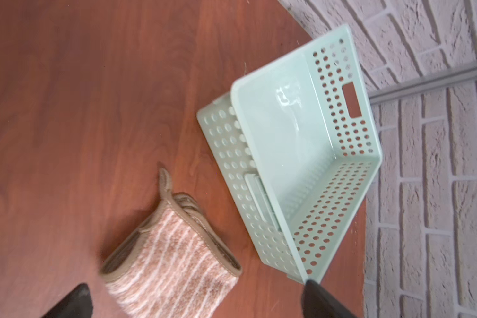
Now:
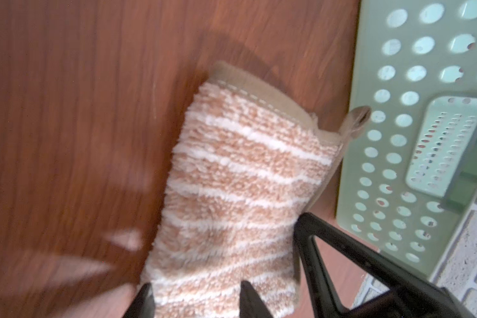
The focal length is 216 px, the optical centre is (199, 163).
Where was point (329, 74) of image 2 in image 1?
[204, 170]
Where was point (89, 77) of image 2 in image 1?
[73, 203]
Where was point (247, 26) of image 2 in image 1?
[140, 167]
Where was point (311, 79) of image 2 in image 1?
[190, 176]
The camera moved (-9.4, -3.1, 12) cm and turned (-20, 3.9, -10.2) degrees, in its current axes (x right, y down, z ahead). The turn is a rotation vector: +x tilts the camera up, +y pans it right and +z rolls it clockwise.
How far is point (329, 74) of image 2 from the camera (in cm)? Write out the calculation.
Match in image 1: (204, 170)
Lens distortion: small, but non-square pixels can throw off triangulation
Depth by eye ≈ 14.7 cm
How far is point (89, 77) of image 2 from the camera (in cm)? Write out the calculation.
Match in image 1: (73, 203)
Lens distortion: small, but non-square pixels can throw off triangulation
Depth by eye ≈ 6.6 cm
